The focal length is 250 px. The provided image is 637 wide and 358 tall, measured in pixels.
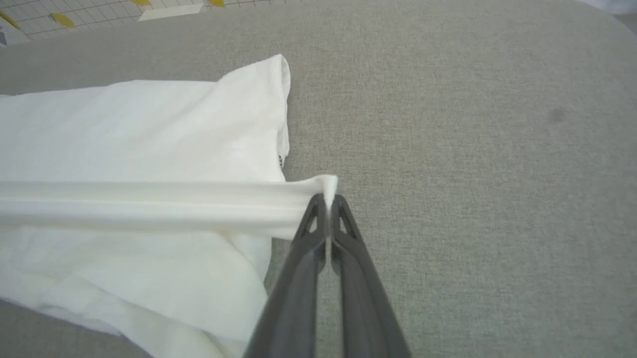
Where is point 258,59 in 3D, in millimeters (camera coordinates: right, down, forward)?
(-57, -113, 231)

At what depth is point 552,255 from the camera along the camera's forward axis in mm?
145

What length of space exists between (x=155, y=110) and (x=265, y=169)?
128 mm

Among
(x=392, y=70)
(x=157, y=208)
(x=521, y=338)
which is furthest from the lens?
(x=392, y=70)

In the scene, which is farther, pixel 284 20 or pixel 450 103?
pixel 284 20

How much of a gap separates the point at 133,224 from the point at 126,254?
0.022 metres

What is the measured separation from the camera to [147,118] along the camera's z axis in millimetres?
213

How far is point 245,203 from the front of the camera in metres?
0.163

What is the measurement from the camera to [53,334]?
0.162m

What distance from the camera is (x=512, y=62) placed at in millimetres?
212

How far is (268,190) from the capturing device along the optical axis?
15.8 centimetres

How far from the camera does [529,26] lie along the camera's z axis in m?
0.239

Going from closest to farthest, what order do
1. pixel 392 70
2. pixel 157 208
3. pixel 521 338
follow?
pixel 521 338, pixel 157 208, pixel 392 70

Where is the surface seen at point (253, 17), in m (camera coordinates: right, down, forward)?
(-0.074, -0.185, 0.275)

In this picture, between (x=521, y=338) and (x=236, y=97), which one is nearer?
(x=521, y=338)

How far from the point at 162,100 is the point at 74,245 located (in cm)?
13.6

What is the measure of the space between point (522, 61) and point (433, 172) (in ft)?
0.486

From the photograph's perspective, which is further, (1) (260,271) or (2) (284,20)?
(2) (284,20)

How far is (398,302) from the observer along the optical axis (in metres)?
0.146

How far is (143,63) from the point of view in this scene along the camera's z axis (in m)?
0.253

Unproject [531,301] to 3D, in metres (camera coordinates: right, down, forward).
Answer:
(0.125, 0.072, 0.137)

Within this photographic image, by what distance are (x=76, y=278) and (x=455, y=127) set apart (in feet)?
0.990

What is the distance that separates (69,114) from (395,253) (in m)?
0.319
